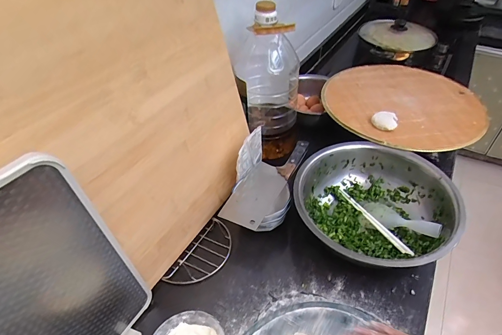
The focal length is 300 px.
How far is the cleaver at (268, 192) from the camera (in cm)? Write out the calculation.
Edge pixels: (301, 141), (243, 227)
Physical size ≈ 23.0 cm
Apparent size = sqrt((301 - 243)^2 + (227 - 141)^2) = 104 px
Depth = focal length * physical size / apparent size = 300 * 23.0 / 104 = 66.3 cm
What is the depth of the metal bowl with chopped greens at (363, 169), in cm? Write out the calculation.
Edge pixels: (294, 203), (464, 203)
Physical size ≈ 37.5 cm
Apparent size = 464 - 294 = 170 px
Depth = focal length * physical size / apparent size = 300 * 37.5 / 170 = 66.2 cm
